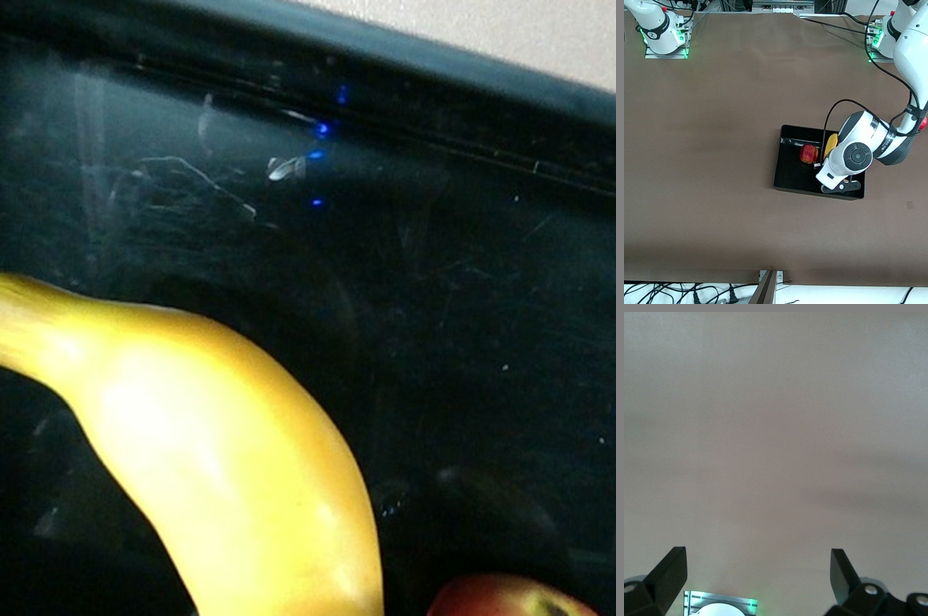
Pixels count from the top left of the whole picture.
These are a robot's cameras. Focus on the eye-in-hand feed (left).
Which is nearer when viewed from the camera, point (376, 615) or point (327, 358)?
point (376, 615)

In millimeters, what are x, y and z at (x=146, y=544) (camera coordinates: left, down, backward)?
(52, 77, -215)

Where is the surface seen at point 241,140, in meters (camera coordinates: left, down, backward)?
(0.017, -0.044, -0.178)

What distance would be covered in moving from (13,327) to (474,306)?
11.9cm

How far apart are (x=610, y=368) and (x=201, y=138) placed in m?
0.133

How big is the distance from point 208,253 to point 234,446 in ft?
0.272

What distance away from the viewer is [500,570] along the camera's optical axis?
212 millimetres

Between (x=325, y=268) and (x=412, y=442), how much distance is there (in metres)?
0.060

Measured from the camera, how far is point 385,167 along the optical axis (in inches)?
7.03

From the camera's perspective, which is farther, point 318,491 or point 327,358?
point 327,358

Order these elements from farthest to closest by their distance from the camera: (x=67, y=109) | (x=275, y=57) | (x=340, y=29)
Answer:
1. (x=67, y=109)
2. (x=275, y=57)
3. (x=340, y=29)

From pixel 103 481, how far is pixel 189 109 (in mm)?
115

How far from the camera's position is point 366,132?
176 mm

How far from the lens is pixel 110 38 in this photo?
0.507ft

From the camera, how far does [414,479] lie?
0.204 meters

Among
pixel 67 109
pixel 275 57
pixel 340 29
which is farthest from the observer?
pixel 67 109

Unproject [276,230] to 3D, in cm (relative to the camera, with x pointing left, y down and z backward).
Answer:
(0.8, -2.1, -18.5)

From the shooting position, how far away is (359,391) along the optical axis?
0.196m

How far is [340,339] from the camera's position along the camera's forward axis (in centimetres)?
19.2

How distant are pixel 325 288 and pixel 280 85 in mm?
56

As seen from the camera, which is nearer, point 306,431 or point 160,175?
point 306,431

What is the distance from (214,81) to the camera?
6.79 inches

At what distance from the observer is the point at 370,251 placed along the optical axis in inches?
7.28
